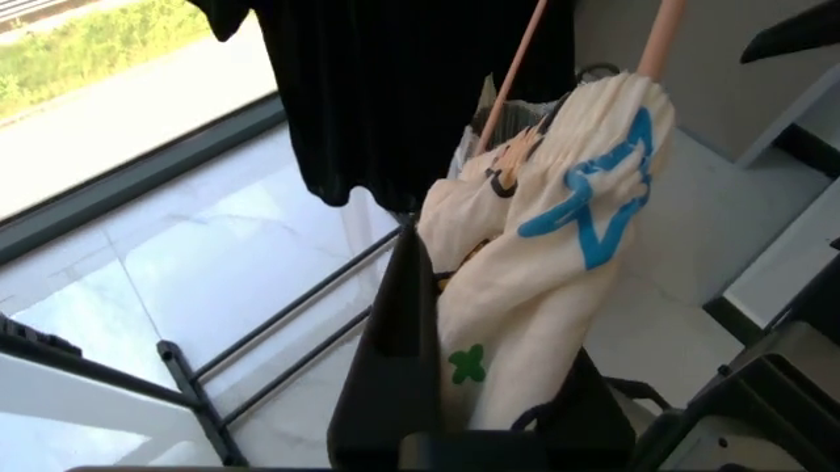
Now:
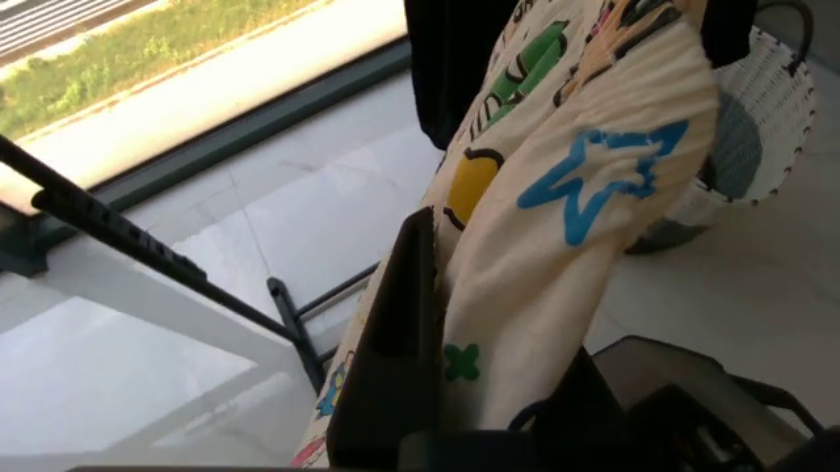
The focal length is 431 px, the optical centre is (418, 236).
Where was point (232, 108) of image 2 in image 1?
[105, 161]
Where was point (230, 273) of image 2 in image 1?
[111, 340]
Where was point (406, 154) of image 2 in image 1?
[300, 199]
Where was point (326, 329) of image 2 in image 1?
[229, 388]
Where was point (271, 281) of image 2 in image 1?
[161, 344]
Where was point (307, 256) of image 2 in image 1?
[201, 312]
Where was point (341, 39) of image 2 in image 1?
[225, 88]
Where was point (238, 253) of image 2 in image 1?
[120, 318]
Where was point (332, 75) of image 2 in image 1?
[217, 123]
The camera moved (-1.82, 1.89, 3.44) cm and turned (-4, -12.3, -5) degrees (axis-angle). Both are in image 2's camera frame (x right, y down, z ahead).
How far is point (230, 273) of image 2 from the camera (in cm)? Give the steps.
Same point in image 1: (111, 340)
Lens distortion: small
Corrected for the turn = (111, 340) rotated by (4, 12.3, 5) degrees = (231, 279)
Disparity in y = 279 - 273 = 6 px, too small to triangulate
Depth: about 89.9 cm
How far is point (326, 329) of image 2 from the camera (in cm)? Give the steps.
Same point in image 1: (229, 388)
Lens distortion: small
Corrected for the turn = (229, 388) rotated by (4, 12.3, 5) degrees = (324, 334)
Disparity in y = 334 - 329 = 5 px, too small to triangulate
Depth: about 84.8 cm
